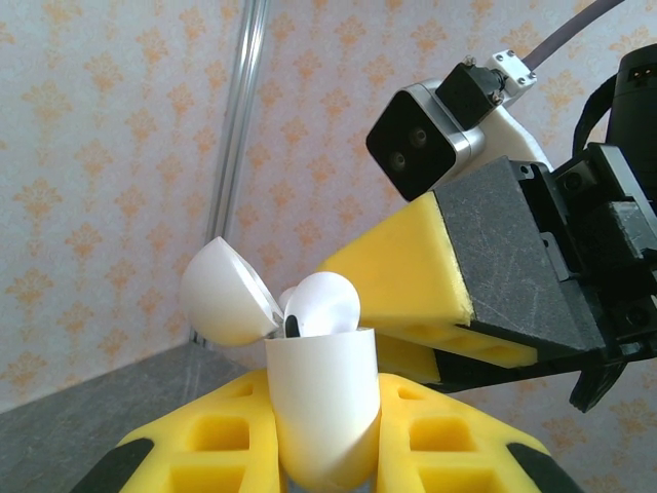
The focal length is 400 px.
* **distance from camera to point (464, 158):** 6.5 inches
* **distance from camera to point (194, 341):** 33.4 inches
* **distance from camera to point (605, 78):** 22.2 inches
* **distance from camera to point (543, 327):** 3.8 inches
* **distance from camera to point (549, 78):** 23.2 inches
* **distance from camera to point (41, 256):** 21.8 inches
